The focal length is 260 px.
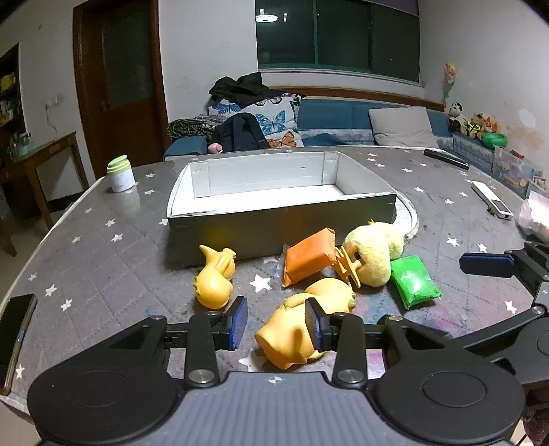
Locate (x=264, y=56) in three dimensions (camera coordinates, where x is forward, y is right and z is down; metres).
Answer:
(2.129, -0.128, -1.912)

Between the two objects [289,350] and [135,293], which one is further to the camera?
[135,293]

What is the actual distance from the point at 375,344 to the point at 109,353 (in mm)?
96

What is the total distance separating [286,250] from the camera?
294mm

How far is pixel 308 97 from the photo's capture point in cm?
189.9

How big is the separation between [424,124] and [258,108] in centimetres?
147.2

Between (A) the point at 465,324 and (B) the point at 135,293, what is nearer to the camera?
(A) the point at 465,324

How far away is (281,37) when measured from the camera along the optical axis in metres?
2.02

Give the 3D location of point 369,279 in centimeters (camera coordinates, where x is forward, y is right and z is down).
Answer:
(25.1, 9.6, 3.9)

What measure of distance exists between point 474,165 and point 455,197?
1.83m

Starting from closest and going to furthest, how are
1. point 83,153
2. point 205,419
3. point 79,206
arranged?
point 205,419 → point 79,206 → point 83,153

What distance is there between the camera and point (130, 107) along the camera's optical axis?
1.82 meters

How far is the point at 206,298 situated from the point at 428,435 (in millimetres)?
220

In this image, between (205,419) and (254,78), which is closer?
(205,419)

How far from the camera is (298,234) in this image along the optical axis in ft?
0.99

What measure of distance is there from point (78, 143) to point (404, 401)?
273.4 centimetres

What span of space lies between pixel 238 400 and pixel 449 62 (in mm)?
3097

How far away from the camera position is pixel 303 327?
0.18 meters

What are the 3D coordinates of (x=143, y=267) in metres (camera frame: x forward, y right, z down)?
(0.305, -0.177, 0.035)

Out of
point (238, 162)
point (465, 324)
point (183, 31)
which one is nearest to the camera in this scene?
point (465, 324)

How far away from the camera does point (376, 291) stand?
0.26 meters

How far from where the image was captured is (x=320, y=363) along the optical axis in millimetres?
197

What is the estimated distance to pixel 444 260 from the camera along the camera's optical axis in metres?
0.29
